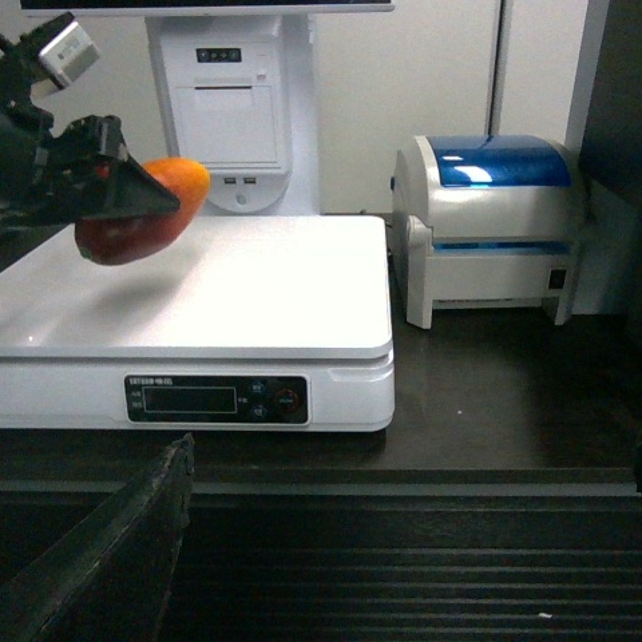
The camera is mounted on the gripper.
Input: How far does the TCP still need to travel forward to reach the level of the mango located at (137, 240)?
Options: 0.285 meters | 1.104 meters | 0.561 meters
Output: 0.285 meters
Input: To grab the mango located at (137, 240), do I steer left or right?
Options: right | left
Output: left
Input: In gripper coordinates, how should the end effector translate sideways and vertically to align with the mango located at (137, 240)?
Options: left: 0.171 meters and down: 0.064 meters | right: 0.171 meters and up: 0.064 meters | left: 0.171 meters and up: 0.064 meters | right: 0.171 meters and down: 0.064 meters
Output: left: 0.171 meters and down: 0.064 meters
